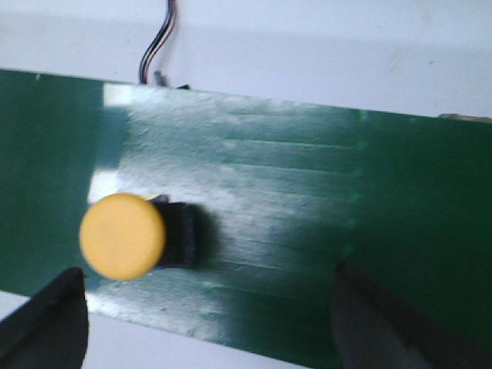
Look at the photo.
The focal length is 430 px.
More than 7cm wide: is that true of the yellow button at (122, 228)? (yes/no)
No.
